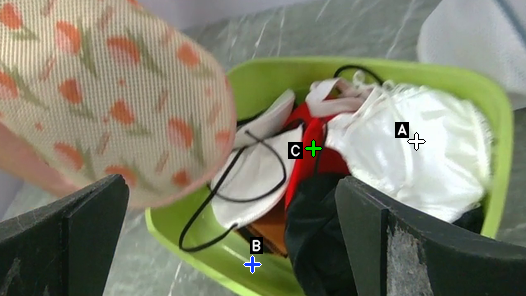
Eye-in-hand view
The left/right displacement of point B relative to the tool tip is 1.4 cm to the right.
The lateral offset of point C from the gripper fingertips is 7.0 cm to the right.
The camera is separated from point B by 41.7 cm.
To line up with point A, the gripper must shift right.
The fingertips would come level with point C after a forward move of 12.9 cm.
